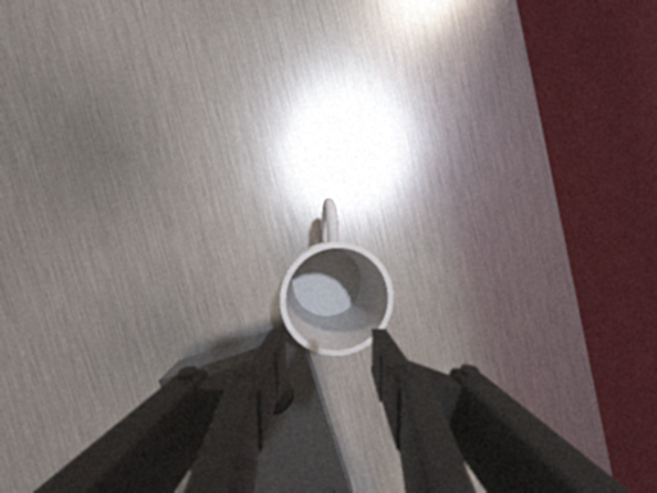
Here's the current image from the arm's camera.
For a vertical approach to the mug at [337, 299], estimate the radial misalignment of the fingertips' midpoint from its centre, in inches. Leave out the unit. 0.7
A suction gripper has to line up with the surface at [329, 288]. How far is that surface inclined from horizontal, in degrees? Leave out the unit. 0
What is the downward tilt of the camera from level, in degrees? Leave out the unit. 84
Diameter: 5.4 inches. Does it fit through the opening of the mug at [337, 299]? Nope.
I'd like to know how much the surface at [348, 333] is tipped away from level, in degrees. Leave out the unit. 89
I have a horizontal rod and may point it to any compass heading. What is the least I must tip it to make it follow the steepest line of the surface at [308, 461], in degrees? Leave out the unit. 0
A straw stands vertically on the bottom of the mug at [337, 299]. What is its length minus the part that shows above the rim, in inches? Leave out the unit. 3.4
